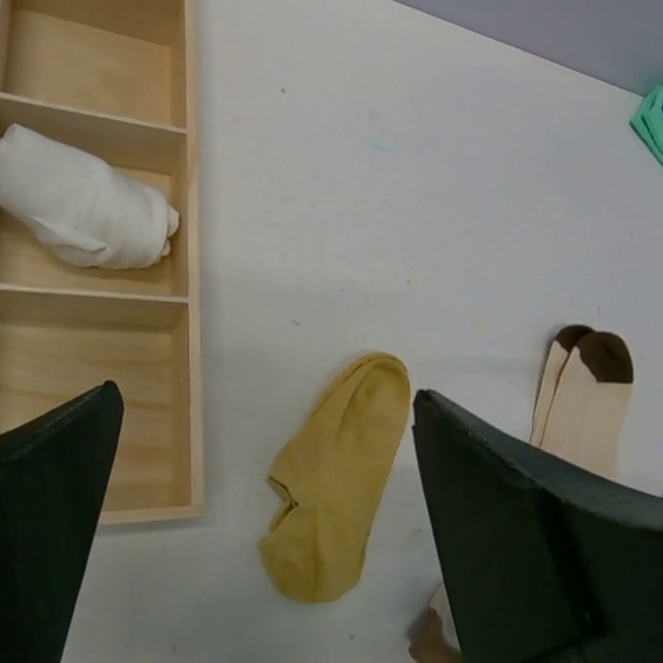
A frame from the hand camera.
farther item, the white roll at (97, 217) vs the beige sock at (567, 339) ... The beige sock.
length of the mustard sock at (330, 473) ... 6.1 inches.
